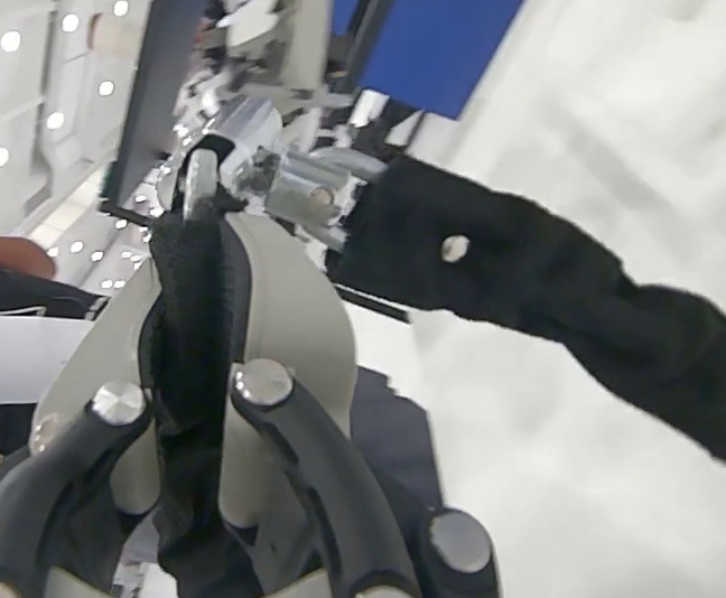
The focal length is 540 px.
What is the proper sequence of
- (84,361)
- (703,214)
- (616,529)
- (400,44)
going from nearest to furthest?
1. (84,361)
2. (703,214)
3. (616,529)
4. (400,44)

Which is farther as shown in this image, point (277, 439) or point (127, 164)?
point (127, 164)

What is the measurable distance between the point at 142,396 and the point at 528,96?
1.872 ft

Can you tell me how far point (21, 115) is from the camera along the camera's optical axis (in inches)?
185.63

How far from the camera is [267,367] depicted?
0.09m

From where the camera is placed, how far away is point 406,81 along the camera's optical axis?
1.90m

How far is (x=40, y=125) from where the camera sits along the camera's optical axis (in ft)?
16.31

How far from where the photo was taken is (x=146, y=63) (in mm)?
805

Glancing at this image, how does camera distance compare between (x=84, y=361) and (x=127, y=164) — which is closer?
(x=84, y=361)

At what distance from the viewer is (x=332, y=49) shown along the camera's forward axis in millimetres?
276

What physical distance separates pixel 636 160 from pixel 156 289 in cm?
31.2

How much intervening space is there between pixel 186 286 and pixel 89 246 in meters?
5.44

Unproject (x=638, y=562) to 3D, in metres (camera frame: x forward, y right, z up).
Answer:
(0.302, 0.130, -0.128)

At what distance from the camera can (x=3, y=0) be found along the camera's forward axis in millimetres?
4096

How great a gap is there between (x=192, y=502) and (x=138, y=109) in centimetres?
86.2

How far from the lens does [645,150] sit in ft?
1.11

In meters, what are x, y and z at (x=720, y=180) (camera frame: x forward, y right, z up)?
(0.275, 0.157, 0.053)

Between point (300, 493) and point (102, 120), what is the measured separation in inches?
252.22

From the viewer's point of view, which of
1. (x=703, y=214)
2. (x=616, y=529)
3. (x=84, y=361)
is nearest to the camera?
(x=84, y=361)

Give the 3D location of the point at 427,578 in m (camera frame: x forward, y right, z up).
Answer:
(0.072, 0.007, -0.035)

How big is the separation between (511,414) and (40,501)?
41.0 centimetres

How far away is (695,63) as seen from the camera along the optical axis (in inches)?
12.98

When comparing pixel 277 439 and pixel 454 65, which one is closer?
pixel 277 439
